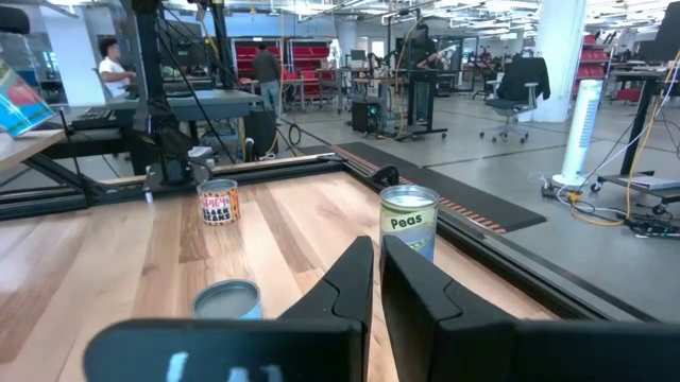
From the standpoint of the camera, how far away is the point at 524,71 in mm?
4288

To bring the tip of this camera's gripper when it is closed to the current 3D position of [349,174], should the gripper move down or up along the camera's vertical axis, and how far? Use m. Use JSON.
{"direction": "up", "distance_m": 0.065}

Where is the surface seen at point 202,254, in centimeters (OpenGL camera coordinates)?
(-20.3, -8.4, -48.2)

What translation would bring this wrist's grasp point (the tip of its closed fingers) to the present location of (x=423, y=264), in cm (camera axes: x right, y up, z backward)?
(0.8, 0.2, 2.7)

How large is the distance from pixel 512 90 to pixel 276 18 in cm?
324.3

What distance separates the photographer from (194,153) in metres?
0.75

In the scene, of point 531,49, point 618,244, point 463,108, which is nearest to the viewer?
point 618,244

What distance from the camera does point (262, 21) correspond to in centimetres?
454.2

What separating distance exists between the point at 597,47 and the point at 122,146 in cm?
552.9

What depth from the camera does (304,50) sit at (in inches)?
188.40

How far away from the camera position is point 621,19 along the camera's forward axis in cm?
435.5

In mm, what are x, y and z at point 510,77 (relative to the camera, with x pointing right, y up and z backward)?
(2092, 1491, -4370)

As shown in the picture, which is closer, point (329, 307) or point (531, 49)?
point (329, 307)

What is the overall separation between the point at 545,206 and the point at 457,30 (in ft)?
10.64

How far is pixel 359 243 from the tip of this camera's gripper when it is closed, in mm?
16

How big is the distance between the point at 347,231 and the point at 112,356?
505 mm

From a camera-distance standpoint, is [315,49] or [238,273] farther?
[315,49]

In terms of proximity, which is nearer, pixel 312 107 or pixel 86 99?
pixel 86 99

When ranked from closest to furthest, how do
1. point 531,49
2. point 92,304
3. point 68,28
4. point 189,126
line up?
1. point 92,304
2. point 189,126
3. point 68,28
4. point 531,49

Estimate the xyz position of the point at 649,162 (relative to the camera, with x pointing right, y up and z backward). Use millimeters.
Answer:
(2930, 307, -3298)

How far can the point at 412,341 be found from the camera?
0.235 ft

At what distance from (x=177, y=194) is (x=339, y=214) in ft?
1.12

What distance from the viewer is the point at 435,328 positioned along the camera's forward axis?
0.06 metres

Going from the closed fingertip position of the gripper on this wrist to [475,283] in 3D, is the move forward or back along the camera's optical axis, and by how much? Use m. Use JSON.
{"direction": "forward", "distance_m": 0.295}

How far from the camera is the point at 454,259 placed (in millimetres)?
455

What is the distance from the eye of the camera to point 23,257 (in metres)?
0.48

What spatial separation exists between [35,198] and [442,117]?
5.44 metres
